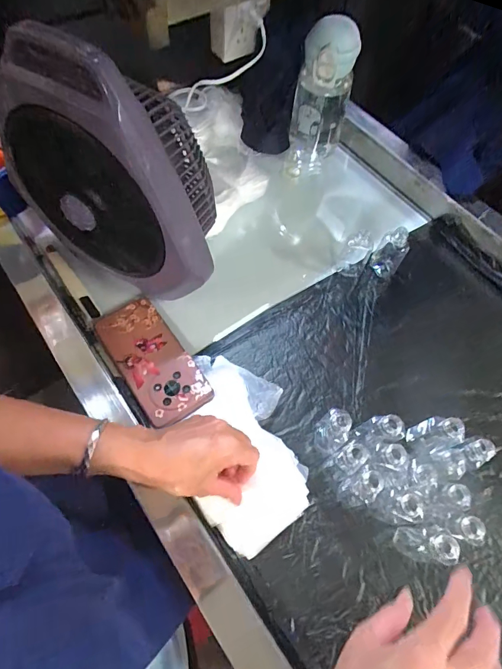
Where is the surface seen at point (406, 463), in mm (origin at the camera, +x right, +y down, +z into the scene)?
(150, 124, 370)

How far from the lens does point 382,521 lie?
1.318 feet

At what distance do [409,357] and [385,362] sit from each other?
3.3cm

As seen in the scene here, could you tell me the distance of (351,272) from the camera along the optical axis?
0.549 metres

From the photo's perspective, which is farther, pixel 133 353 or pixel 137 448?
pixel 133 353

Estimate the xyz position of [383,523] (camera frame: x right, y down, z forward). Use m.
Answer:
(0.138, 0.197, 0.402)

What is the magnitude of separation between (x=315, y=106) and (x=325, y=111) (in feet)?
0.066

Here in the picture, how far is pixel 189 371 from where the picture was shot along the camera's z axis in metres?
0.451

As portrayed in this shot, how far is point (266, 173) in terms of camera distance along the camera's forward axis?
23.41 inches

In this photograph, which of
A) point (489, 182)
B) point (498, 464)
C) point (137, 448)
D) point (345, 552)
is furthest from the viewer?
point (489, 182)

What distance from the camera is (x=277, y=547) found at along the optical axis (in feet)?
1.285

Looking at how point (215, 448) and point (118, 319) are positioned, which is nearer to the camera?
point (215, 448)

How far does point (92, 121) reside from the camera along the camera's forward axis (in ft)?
1.033

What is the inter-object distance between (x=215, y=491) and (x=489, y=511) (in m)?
0.302

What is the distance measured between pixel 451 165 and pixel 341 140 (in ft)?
0.579

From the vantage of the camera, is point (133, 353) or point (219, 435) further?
point (133, 353)

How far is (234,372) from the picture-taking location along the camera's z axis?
460mm

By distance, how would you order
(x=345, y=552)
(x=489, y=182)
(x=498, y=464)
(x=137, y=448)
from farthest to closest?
(x=489, y=182), (x=498, y=464), (x=345, y=552), (x=137, y=448)

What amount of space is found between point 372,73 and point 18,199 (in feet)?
1.664

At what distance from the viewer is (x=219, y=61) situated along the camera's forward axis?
643 millimetres

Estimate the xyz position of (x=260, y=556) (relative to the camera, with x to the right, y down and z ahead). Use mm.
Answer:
(9, 221, 382)

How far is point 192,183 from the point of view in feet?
1.308

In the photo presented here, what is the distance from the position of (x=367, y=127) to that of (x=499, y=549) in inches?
23.57
